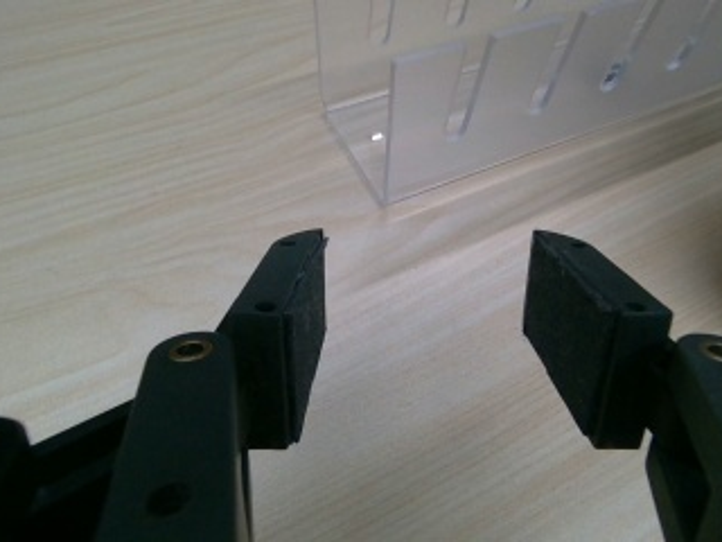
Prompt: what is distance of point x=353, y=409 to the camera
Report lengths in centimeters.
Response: 15.7

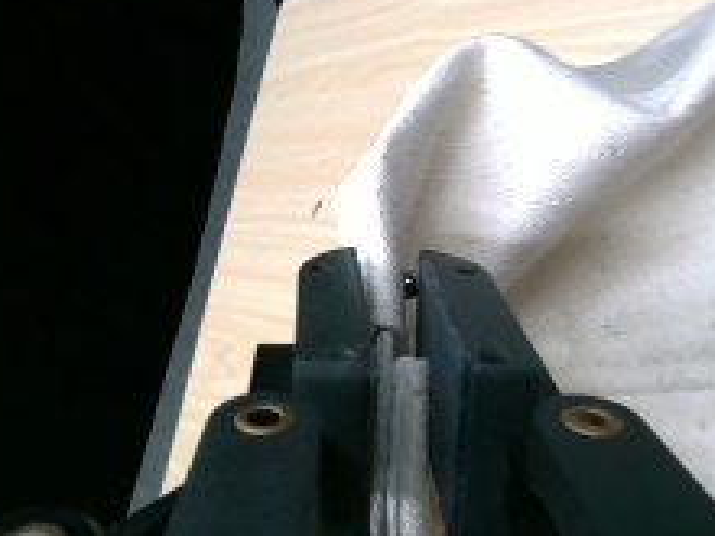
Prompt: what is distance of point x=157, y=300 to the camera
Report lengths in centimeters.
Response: 137.8

